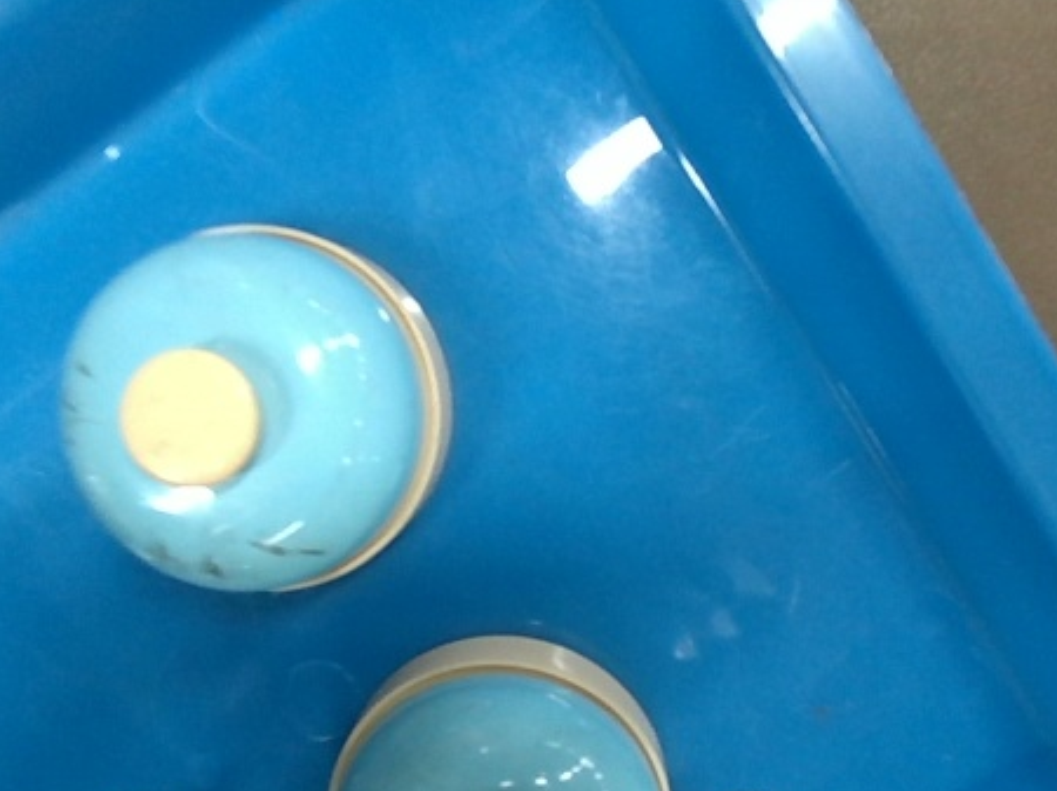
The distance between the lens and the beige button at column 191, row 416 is 130 millimeters.
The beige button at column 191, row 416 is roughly 21 millimeters across.
